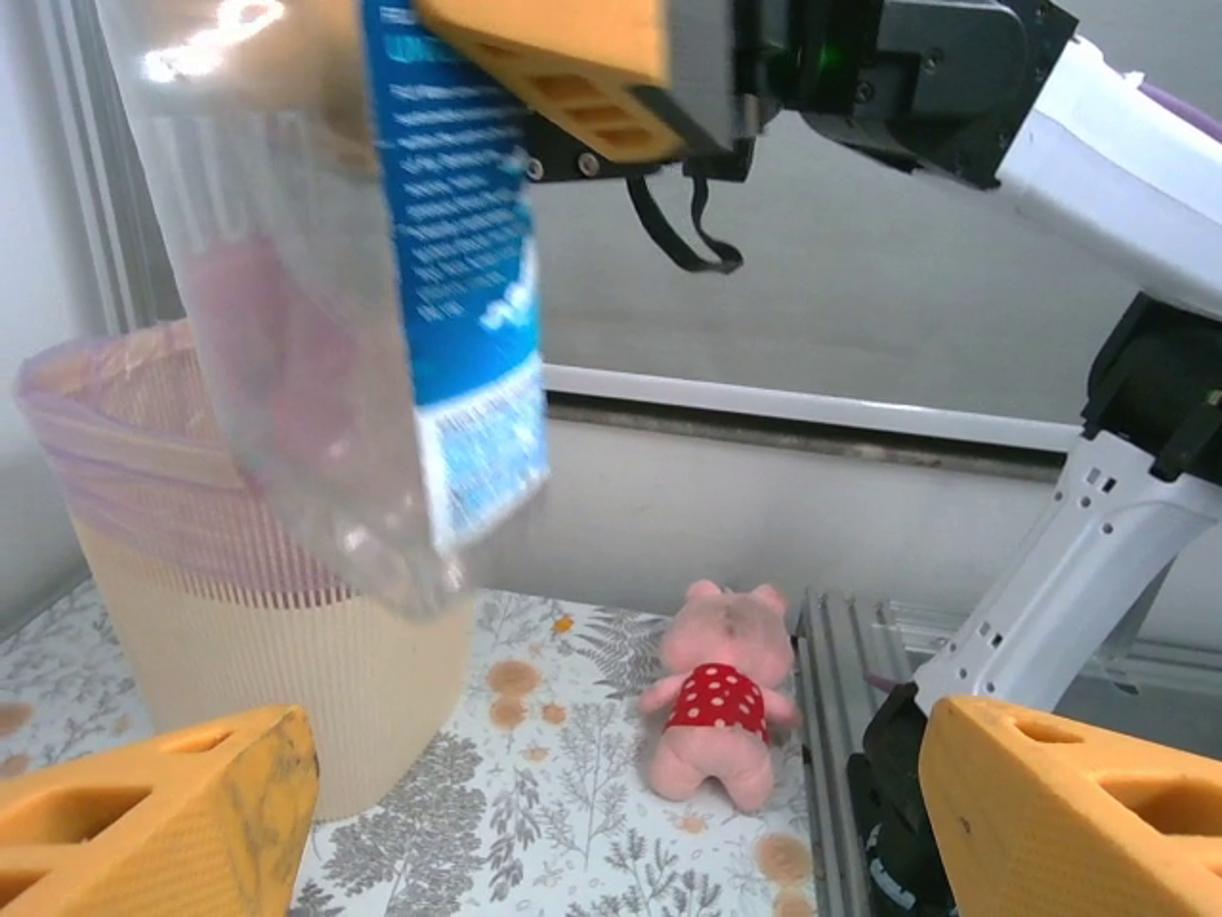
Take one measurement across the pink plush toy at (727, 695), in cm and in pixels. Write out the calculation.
Actual size ≈ 11.8 cm
Endpoints: (648, 691), (791, 700)
Size in pixels = √((791 - 648)² + (700 - 691)²) = 143 px
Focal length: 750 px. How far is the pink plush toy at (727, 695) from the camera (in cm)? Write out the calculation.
Distance from the camera = focal length · actual size / size in pixels = 750 · 11.8 / 143 = 61.9 cm
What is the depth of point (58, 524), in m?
0.772
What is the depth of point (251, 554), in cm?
40.7
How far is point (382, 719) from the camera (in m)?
0.506
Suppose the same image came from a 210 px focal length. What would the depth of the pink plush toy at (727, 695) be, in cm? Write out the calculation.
Distance from the camera = focal length · actual size / size in pixels = 210 · 11.8 / 143 = 17.3 cm
